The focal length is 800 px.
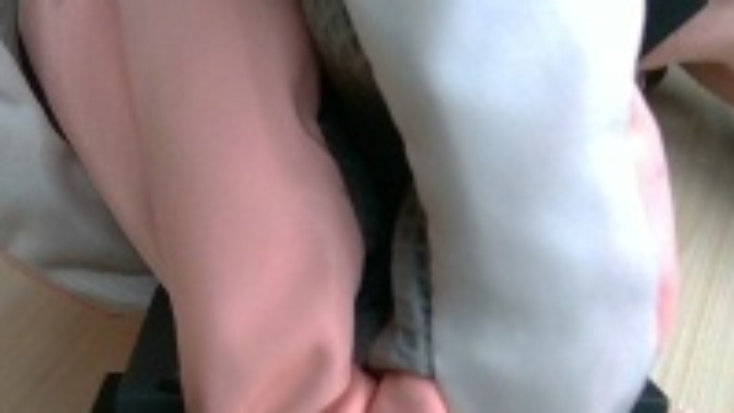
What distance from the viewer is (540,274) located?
69 millimetres

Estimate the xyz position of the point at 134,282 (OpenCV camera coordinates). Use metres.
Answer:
(-0.032, 0.010, 0.107)

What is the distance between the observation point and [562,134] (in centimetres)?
6.7

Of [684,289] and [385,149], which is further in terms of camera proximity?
[684,289]

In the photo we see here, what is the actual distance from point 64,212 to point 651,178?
6.5cm

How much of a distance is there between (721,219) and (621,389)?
0.281m

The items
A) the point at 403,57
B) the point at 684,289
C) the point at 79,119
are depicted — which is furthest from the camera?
the point at 684,289

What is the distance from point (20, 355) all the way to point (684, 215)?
0.813 feet

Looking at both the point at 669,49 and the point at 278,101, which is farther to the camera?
the point at 669,49

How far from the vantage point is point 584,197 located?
0.068 m

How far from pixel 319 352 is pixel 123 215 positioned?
2.8 centimetres

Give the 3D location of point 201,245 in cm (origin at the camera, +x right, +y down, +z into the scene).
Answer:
(-1.5, 0.4, 7.3)

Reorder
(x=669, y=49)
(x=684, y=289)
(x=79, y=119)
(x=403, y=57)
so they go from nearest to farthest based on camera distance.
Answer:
(x=403, y=57)
(x=79, y=119)
(x=669, y=49)
(x=684, y=289)

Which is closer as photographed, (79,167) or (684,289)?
(79,167)

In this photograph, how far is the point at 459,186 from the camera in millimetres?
67

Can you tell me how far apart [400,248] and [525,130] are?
0.017 m

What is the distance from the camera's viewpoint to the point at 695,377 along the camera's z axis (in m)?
0.274

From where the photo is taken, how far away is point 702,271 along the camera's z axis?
0.305 m

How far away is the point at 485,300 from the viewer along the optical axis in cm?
7.0

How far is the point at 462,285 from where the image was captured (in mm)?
70

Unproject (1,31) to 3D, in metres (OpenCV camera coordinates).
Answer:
(-0.042, -0.020, 0.089)

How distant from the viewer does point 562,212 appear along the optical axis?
6.8 centimetres
